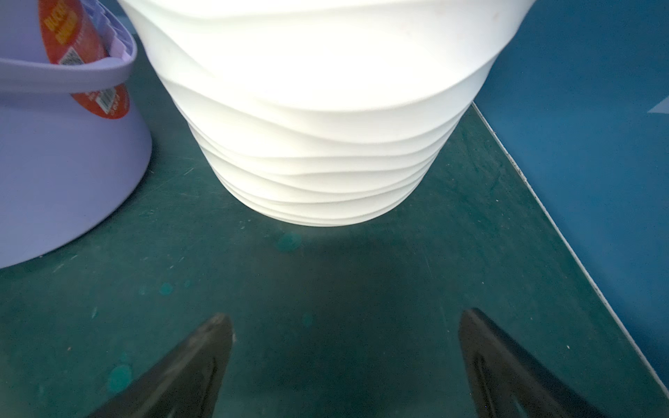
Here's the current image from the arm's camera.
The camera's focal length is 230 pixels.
### Homework: given the wrist camera view, must the robot's hand move up or down to point directly at the lilac bucket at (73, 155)?
Up.

### Give me the depth of the lilac bucket. Report lengths in millimeters.
Roughly 147 mm.

### What direction, left or right, puts the gripper in line with the lilac bucket?
Left.

